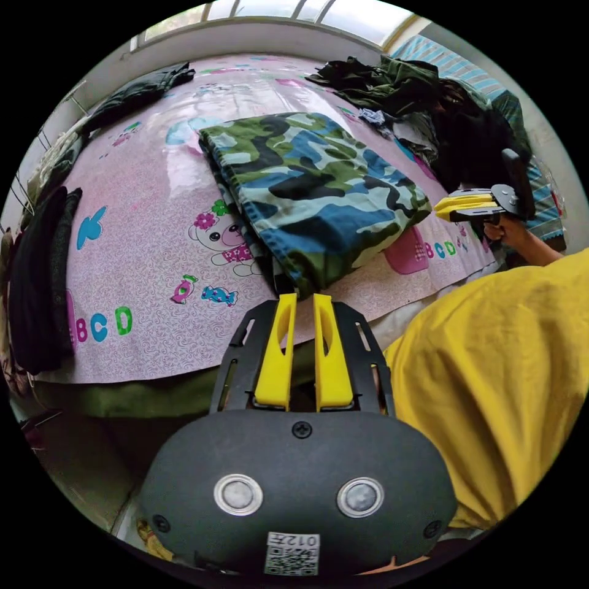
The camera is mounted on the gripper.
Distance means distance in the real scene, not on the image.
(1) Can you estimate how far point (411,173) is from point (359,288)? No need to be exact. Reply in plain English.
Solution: Estimated: 0.55 metres.
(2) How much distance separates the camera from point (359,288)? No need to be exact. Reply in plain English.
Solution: Roughly 0.30 metres.
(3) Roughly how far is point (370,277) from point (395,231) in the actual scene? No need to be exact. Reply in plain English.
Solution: The distance is about 0.10 metres.
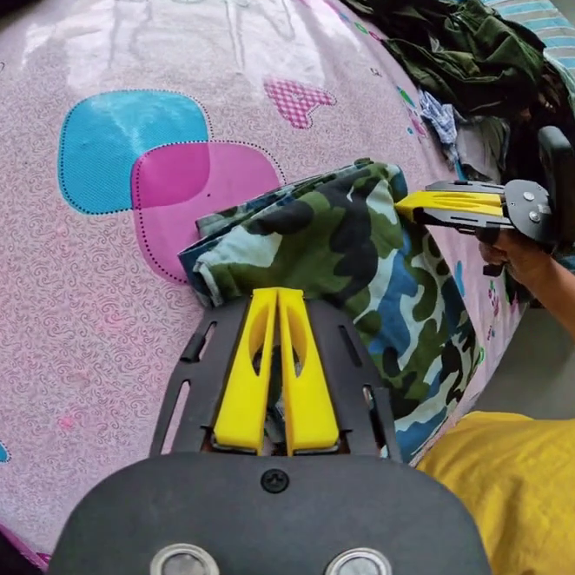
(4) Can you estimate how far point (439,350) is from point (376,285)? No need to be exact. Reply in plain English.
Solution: Estimated: 0.16 metres.
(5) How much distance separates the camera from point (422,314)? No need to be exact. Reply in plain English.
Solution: Roughly 0.28 metres.
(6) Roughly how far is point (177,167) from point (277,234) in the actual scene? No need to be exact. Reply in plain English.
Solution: The distance is about 0.12 metres.
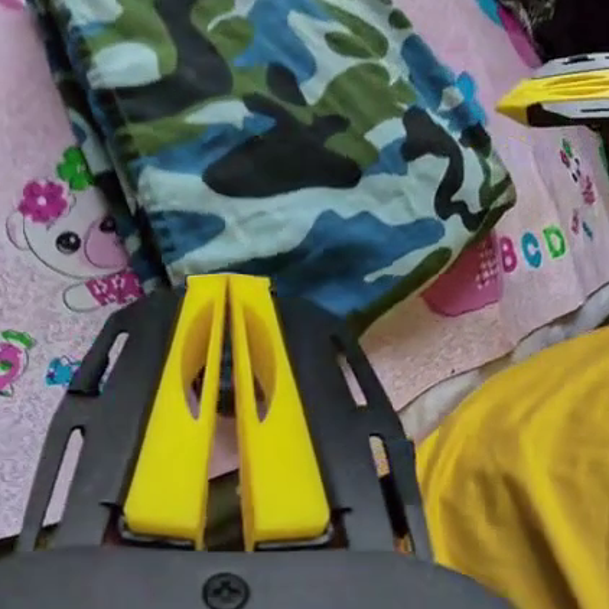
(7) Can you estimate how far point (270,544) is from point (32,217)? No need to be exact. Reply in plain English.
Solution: Estimated: 0.28 metres.
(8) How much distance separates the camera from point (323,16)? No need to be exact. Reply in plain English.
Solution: Roughly 0.31 metres.
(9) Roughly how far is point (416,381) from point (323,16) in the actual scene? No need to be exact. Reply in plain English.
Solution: The distance is about 0.35 metres.
